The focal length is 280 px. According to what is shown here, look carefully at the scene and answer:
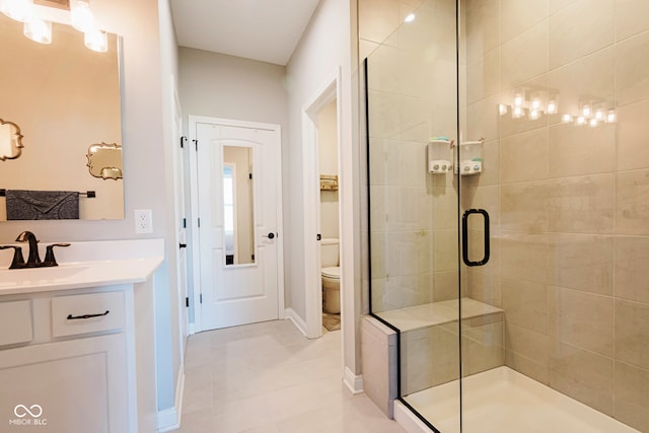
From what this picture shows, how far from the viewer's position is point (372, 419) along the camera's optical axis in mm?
1604

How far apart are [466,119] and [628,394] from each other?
1854mm

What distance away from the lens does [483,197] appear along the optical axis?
2.07m

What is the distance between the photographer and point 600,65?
4.75ft

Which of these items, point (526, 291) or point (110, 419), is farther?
point (526, 291)

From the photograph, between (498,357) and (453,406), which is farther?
(498,357)

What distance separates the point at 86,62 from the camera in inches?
56.6

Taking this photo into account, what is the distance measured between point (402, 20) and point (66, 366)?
99.1 inches

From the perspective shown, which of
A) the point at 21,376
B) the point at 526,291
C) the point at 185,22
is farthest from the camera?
the point at 185,22

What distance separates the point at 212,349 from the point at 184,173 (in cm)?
166

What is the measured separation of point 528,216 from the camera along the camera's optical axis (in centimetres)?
184

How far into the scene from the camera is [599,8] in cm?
145

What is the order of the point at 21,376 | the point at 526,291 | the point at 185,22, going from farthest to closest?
the point at 185,22 > the point at 526,291 > the point at 21,376

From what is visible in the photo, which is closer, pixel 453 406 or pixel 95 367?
pixel 95 367

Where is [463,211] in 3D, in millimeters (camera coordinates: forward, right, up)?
(1964, 986, 36)

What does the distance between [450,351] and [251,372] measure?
142 cm

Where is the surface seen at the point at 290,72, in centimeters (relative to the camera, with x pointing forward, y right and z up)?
(296, -36, 153)

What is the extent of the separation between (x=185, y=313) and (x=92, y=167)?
5.41ft

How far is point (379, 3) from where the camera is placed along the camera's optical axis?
184 cm

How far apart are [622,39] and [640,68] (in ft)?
0.61

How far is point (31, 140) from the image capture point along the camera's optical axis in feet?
4.55

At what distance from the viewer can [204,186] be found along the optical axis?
280cm

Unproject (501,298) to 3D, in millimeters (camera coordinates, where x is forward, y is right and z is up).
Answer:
(2006, 1278, -593)
